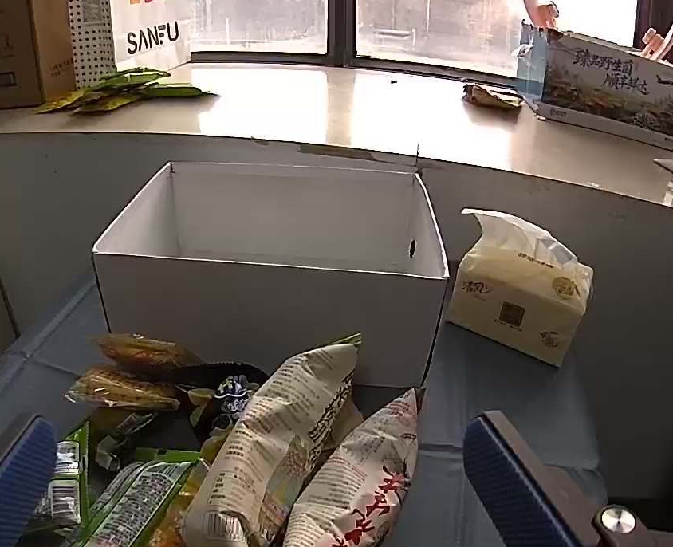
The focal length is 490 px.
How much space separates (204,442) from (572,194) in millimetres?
490

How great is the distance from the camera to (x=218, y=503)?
0.761ft

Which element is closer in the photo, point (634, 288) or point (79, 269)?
point (634, 288)

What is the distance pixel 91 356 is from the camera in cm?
43.0

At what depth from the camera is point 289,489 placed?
278 mm

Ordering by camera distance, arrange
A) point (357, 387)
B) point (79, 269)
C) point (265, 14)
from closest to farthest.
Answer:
point (357, 387), point (79, 269), point (265, 14)

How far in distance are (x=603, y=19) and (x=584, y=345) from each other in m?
0.750

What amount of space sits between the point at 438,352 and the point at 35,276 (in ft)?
2.402

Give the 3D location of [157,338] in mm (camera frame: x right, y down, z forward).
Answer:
(-158, 58, 412)

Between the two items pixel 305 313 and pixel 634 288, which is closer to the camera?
pixel 305 313

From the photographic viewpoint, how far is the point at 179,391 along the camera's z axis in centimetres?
35.5

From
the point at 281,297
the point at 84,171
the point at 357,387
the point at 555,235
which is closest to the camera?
the point at 281,297

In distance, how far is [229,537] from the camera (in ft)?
0.714

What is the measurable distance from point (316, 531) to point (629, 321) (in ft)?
1.889

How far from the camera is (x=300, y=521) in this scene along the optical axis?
9.80 inches

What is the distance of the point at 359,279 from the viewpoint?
37.1 centimetres

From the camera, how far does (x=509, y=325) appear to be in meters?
0.469

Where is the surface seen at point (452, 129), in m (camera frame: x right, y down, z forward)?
(0.169, -0.202, 0.666)

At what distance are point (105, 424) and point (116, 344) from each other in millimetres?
66

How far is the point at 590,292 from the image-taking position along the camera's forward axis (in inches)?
17.95

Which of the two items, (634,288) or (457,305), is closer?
(457,305)

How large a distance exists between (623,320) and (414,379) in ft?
1.290

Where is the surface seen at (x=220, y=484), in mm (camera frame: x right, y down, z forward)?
(-60, 115, 243)
